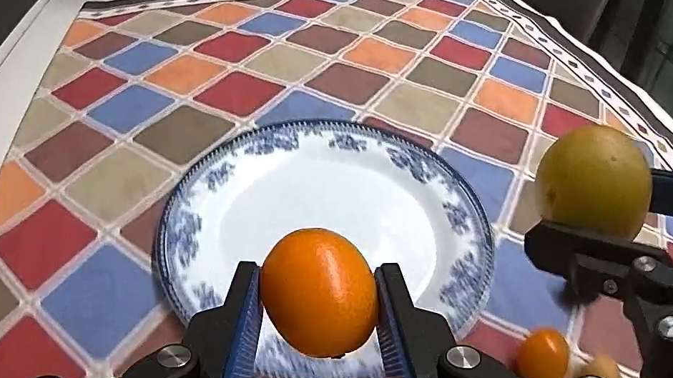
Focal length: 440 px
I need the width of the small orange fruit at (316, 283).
1.1in
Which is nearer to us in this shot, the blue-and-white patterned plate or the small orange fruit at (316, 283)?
The small orange fruit
